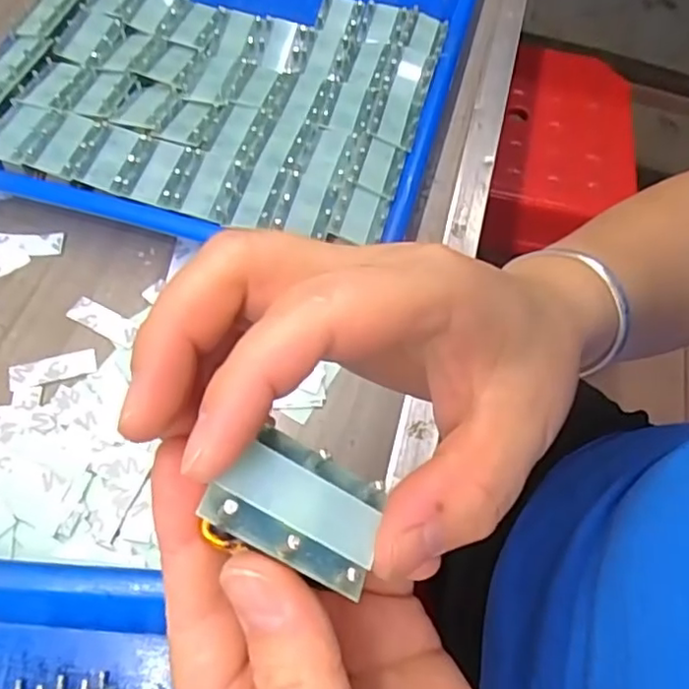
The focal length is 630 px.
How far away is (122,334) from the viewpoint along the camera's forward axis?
29.9 cm

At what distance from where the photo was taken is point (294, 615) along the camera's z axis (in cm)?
12.7

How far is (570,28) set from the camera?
3.411 ft

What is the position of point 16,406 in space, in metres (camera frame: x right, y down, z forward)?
(-0.148, 0.028, 0.277)

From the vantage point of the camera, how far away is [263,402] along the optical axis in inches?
5.01

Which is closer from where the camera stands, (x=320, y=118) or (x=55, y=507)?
(x=55, y=507)

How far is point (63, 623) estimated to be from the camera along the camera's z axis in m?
0.235

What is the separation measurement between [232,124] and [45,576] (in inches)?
9.11

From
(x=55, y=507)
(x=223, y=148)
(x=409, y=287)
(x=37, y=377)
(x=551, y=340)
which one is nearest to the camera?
(x=409, y=287)

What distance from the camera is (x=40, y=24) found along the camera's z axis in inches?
13.01

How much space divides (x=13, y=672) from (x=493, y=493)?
0.649 ft

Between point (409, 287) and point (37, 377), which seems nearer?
point (409, 287)

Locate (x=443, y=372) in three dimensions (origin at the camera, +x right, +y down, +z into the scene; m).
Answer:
(0.025, 0.007, 0.158)

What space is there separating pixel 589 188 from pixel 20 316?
642 mm

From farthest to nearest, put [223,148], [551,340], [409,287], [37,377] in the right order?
[223,148] > [37,377] > [551,340] > [409,287]

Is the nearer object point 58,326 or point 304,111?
point 58,326

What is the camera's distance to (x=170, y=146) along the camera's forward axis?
1.034 feet

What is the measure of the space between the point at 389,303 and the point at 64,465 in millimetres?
184

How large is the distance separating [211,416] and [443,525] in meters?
0.056

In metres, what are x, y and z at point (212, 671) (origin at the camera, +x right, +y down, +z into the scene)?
(-0.031, 0.075, 0.144)

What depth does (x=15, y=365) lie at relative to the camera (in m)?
0.287

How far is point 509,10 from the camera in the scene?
454 millimetres

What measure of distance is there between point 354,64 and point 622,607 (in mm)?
310
